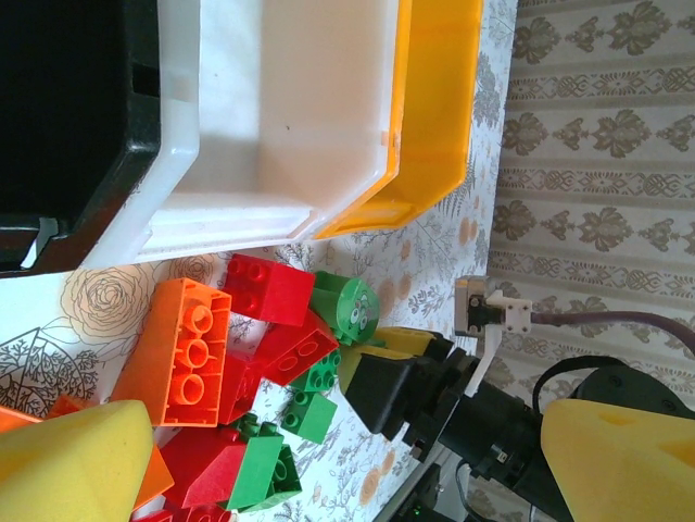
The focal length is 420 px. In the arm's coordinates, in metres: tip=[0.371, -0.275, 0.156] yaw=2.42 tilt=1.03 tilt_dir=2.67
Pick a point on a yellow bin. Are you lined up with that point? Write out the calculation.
Yellow bin: at (438, 42)
Spot straight below the gripper: (60, 309)
Error right in the picture ~ 0.236 m
Error up in the picture ~ 0.134 m
Picture right, in the arm's axes = (cos(yaw), sin(yaw)) = (cos(2.42), sin(2.42)) = (-0.751, 0.661)
Picture up, in the arm's axes = (-sin(yaw), cos(yaw)) = (-0.661, -0.751)
Move = error right * picture right + error up * picture up = 0.236 * (-0.751, 0.661) + 0.134 * (-0.661, -0.751) = (-0.266, 0.055) m
Goal = tip + move = (0.371, -0.275) + (-0.266, 0.055) = (0.105, -0.220) m
Distance to move = sqrt((-0.266)**2 + 0.055**2) = 0.272 m
Lined up (within 0.02 m)? 0.272 >= 0.02, so no
